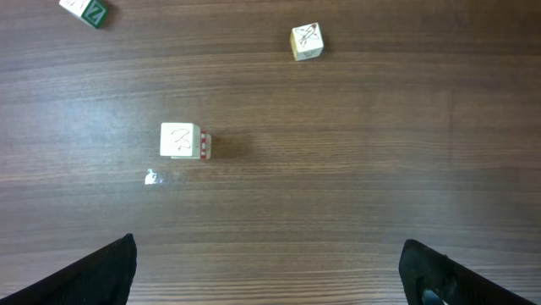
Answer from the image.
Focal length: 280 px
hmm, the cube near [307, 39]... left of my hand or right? right
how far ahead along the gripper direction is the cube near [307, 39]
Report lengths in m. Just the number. 0.274
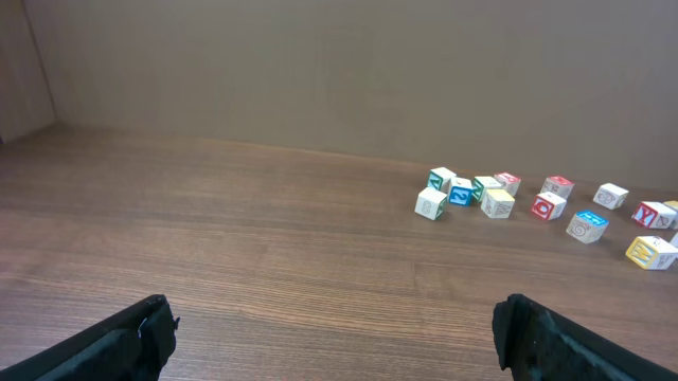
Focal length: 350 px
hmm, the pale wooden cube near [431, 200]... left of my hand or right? right
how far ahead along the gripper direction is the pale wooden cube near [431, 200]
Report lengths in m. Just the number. 0.333
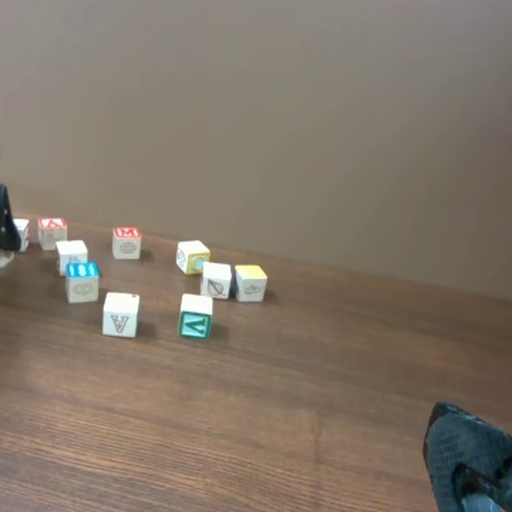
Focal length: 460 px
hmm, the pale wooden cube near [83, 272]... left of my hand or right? left
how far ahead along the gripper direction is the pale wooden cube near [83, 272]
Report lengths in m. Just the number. 0.346
